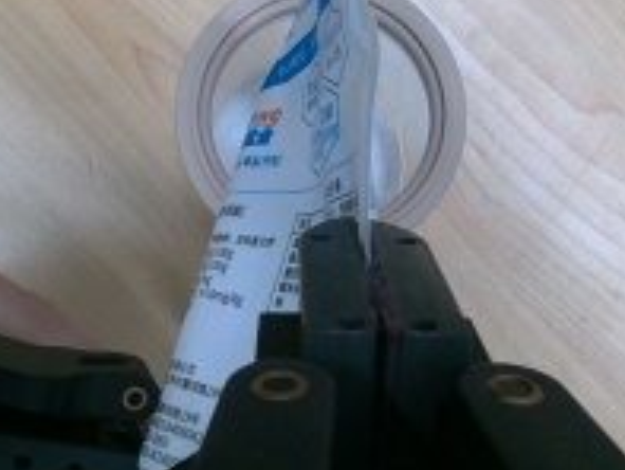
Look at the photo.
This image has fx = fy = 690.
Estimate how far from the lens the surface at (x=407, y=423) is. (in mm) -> Approx. 83 mm
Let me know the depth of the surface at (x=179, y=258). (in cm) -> Approx. 27.5 cm
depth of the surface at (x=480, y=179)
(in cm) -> Approx. 28.2 cm
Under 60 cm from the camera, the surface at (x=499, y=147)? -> Yes
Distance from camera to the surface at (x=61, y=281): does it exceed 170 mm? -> Yes
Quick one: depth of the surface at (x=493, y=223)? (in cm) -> Approx. 28.2 cm
